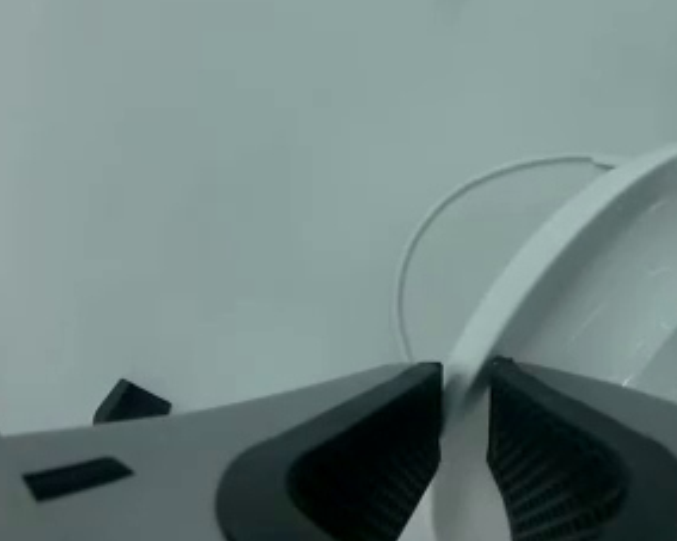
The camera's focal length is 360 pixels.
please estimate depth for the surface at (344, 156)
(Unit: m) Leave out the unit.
0.522

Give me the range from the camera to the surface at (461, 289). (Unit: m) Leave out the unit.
0.583

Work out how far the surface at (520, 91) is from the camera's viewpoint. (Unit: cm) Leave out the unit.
47.5

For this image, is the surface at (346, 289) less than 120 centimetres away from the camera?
Yes

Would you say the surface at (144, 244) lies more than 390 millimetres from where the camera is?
Yes

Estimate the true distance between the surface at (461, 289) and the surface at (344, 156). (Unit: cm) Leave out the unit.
28.8

